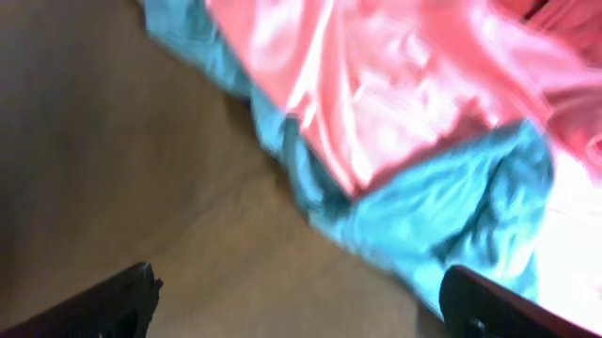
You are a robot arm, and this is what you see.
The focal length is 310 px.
Prompt: Estimate the distance between the fingertips and the grey-blue garment at (454, 214). [centimetres] Just the number.
Response: 16.8

